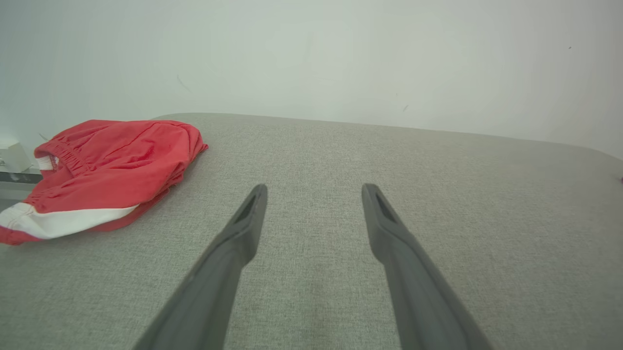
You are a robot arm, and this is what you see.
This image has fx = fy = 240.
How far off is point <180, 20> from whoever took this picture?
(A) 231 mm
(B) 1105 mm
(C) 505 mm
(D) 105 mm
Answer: C
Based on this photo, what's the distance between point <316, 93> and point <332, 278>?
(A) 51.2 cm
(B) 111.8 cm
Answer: A
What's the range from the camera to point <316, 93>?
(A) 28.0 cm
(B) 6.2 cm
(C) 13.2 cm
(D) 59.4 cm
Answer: D
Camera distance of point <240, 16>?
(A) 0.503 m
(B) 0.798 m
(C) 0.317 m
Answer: A
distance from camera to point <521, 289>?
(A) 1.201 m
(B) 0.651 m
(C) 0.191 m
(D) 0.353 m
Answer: C
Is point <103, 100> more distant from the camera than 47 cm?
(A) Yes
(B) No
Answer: A
